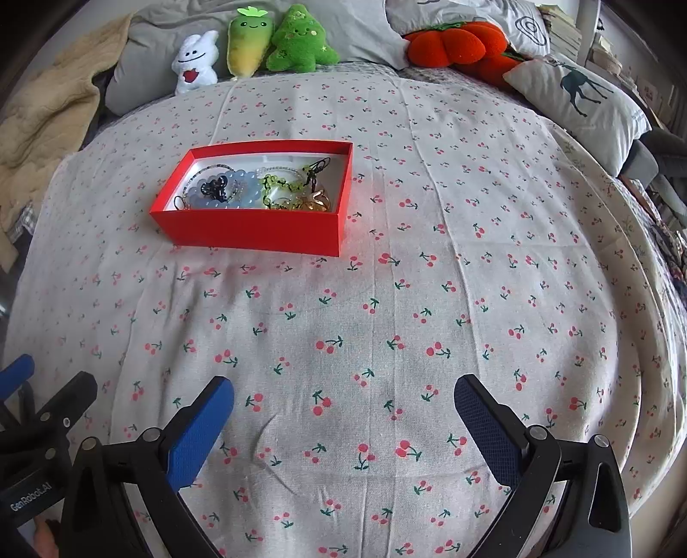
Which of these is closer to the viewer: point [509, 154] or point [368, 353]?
point [368, 353]
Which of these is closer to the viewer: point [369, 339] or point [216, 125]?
point [369, 339]
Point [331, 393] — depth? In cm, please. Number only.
17.2
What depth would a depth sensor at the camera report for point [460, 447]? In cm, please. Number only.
14.8
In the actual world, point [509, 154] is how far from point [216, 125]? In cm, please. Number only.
46.6
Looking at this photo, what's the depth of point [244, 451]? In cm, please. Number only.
14.6
